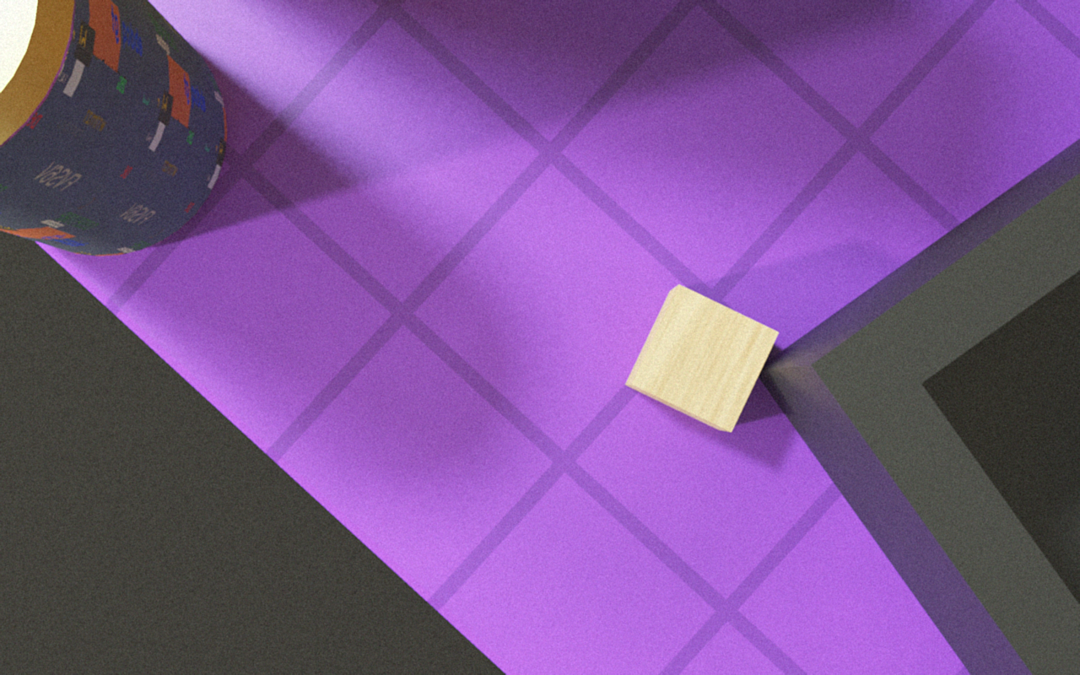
With pixel [907, 418] set to zero depth, pixel [663, 223] sits at three inches.
The depth of the block at [701, 359] is fourteen inches.
The camera sees pixel [740, 52] at a depth of fifteen inches.
Pixel [148, 14] sits twelve inches from the camera.
Out of pixel [413, 591] and pixel [774, 274], closest to the camera is pixel [774, 274].
The camera is separated from pixel [689, 20] by fifteen inches.
The estimated distance from pixel [740, 52] to pixel [907, 418] is four inches.
The straight-line distance between pixel [774, 274] and pixel [413, 591] is thirty-one inches.
